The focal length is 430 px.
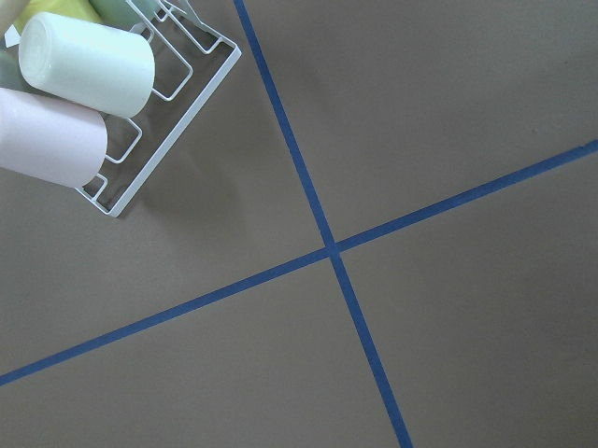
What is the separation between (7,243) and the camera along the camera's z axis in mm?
490

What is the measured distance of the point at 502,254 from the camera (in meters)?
0.37

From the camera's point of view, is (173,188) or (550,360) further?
(173,188)

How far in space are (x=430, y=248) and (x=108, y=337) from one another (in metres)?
0.33

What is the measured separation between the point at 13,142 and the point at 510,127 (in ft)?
1.34

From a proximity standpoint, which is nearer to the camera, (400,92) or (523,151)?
(523,151)

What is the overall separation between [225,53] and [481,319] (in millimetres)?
366

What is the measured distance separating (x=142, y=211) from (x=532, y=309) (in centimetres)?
38.0

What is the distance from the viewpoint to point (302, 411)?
0.38 meters

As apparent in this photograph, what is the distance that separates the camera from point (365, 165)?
0.41 meters

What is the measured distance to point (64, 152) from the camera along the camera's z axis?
1.170 ft

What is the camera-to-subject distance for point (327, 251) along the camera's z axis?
1.328ft

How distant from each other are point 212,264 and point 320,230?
11.2 cm

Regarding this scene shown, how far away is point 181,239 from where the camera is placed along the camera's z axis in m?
0.44

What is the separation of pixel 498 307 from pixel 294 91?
280mm

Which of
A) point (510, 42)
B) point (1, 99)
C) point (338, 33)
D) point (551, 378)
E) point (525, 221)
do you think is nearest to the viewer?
point (1, 99)

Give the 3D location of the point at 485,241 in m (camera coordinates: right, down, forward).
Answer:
(0.161, 0.013, 0.376)

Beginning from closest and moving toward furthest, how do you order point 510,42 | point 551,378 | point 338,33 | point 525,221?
point 551,378 → point 525,221 → point 510,42 → point 338,33

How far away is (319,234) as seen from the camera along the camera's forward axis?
0.41 m

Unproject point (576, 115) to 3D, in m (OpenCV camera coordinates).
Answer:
(0.242, -0.098, 0.379)

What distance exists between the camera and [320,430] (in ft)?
1.23

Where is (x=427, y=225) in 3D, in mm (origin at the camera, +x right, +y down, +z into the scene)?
(115, -1, 389)
